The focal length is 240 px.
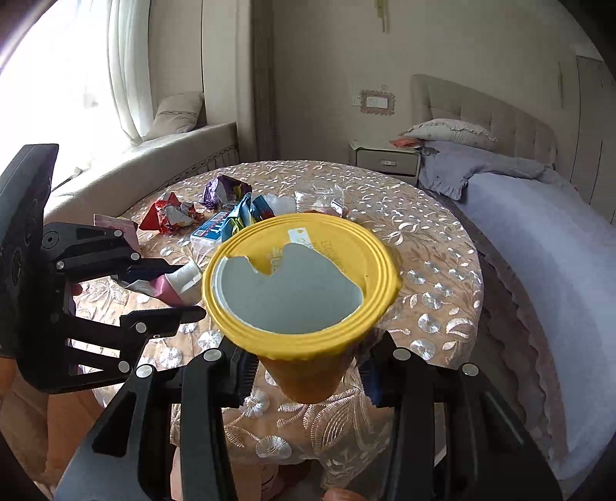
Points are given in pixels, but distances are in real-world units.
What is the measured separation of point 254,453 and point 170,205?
0.381 m

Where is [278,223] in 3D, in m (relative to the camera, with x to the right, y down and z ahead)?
(-0.010, -0.011, 0.084)

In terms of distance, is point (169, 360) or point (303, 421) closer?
point (303, 421)

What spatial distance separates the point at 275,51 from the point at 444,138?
135.4 centimetres

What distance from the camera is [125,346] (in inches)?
3.84

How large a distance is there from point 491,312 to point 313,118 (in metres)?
1.702

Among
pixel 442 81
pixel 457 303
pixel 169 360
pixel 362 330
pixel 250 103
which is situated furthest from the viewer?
pixel 442 81

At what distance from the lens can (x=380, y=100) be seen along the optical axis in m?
1.491

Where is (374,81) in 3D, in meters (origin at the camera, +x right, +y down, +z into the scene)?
(0.518, -1.310, 1.405)

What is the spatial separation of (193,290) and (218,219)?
21.9 centimetres

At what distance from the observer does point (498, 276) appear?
0.698 metres

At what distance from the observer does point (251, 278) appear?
0.222 feet

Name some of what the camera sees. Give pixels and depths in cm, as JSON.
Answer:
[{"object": "foil-lidded orange cup", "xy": [302, 285], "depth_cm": 6.5}]

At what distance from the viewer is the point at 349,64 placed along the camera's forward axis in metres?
1.336

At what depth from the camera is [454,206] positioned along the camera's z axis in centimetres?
104.6

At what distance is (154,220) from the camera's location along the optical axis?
0.357 meters

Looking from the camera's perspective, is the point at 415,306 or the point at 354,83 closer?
the point at 415,306

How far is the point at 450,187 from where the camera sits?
1033mm
